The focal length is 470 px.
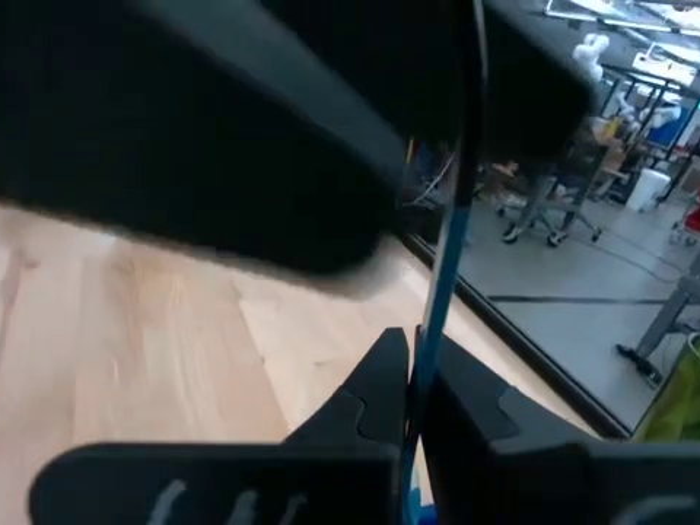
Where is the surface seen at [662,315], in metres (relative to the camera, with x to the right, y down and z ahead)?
(1.702, 0.290, 2.518)

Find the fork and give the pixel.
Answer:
[433, 298]

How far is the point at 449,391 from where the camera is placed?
74 millimetres

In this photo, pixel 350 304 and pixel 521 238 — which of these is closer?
pixel 350 304

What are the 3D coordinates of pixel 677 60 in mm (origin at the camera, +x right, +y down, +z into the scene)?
(3318, -2046, 4684)

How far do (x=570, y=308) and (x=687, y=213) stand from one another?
10.219ft

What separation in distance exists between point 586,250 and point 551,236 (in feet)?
1.035

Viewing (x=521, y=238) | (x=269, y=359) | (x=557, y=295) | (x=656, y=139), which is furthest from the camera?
(x=656, y=139)

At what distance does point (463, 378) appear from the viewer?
7.7 centimetres

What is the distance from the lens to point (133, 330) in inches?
15.54

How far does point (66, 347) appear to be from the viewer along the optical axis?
356 millimetres

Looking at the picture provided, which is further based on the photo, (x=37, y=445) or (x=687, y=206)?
(x=687, y=206)

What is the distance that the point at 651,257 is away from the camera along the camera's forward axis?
442.8 centimetres

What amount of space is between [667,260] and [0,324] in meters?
5.243

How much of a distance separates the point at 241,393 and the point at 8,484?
0.152 meters

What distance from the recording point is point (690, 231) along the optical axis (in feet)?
16.412

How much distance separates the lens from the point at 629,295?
3.359 meters

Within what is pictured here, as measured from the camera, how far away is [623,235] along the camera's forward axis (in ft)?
15.504
